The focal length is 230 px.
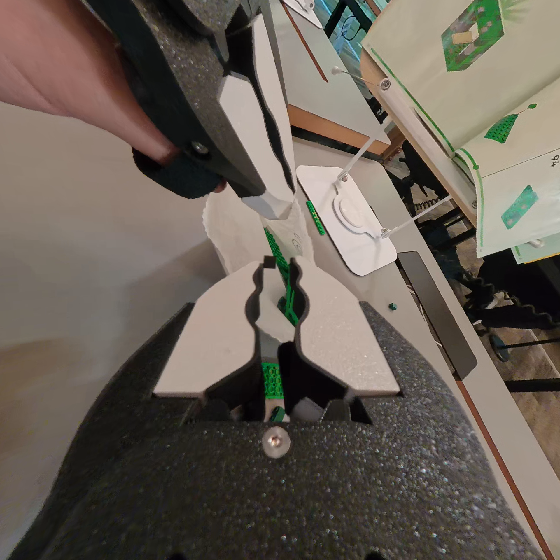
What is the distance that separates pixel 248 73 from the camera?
95 millimetres

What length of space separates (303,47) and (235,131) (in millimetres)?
700

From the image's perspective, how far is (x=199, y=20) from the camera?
0.195 ft

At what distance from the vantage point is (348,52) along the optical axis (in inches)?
149.83

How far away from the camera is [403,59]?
291 mm

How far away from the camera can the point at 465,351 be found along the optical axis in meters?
0.462

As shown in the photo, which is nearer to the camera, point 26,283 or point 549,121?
point 26,283

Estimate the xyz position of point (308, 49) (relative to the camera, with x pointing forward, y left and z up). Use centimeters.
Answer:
(57.7, -7.1, 56.7)

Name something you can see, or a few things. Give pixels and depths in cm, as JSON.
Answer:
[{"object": "instruction booklet", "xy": [484, 100], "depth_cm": 26.6}]

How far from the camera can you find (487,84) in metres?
0.261

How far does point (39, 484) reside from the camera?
142mm

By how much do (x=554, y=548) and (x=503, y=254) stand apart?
147.2 cm

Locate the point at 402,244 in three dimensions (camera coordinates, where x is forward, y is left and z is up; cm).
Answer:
(51.2, -26.8, 7.8)

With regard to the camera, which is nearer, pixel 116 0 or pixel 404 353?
pixel 116 0

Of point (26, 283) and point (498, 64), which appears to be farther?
point (498, 64)

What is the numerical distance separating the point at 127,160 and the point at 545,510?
31.36 inches

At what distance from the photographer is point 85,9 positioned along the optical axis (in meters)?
0.063

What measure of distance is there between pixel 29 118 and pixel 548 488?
35.52 inches
